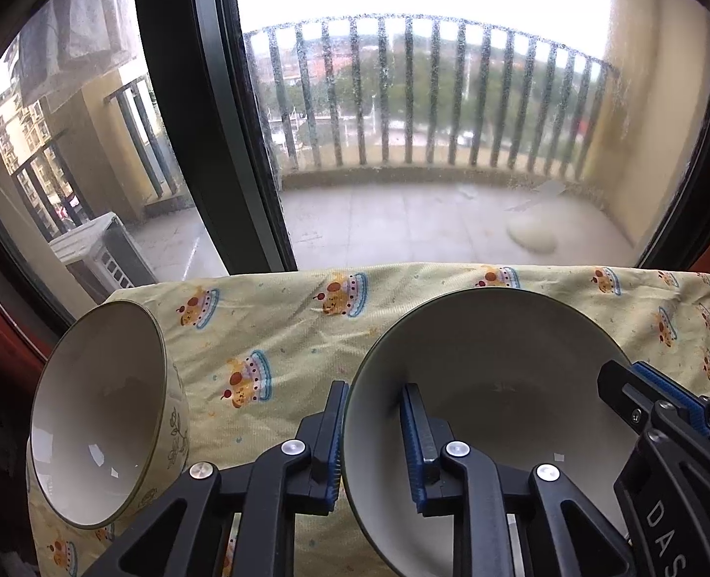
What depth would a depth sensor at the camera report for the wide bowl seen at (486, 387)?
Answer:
Approximately 124 mm.
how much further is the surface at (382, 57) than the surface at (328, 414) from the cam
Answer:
Approximately 163 mm.
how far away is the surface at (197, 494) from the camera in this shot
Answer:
Approximately 53 mm.
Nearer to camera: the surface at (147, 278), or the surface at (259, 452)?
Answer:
The surface at (259, 452).
